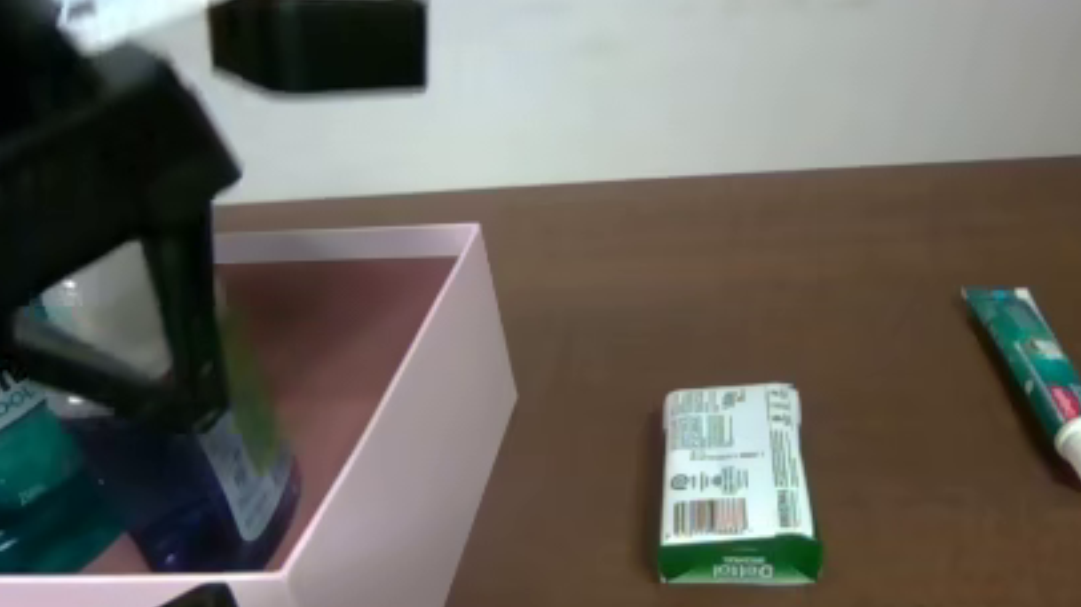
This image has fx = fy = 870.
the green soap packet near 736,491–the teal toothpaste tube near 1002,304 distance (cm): 19.2
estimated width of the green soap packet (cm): 5.1
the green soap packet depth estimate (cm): 30.8
